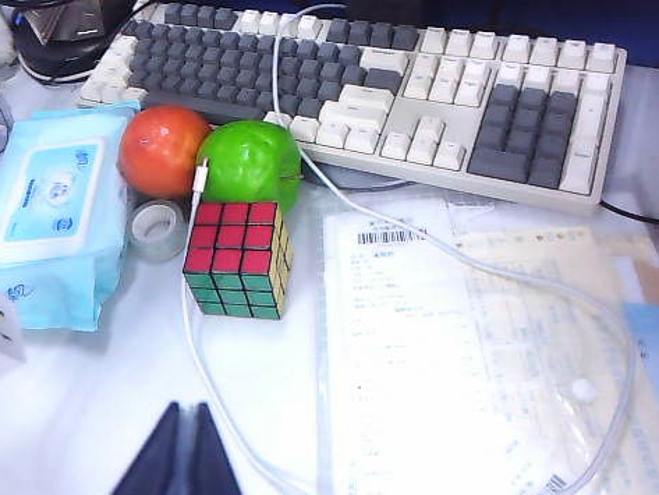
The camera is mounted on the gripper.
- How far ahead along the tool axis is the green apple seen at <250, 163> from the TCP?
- 31.6 centimeters
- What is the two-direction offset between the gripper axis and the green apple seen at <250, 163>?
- right: 0.5 centimeters and down: 14.9 centimeters
